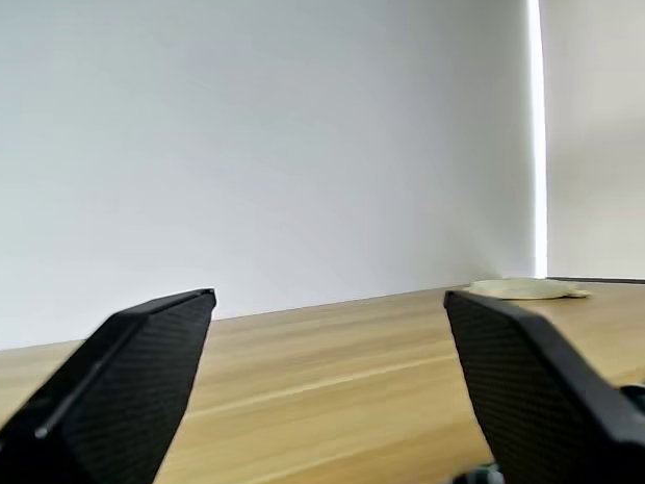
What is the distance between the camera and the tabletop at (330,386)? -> 26.8 cm
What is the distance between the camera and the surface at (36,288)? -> 49.4 cm
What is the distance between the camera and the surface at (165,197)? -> 55.1 cm
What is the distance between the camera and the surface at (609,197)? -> 75.5 cm
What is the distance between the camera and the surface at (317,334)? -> 43.4 cm
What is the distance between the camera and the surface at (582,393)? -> 4.8 cm
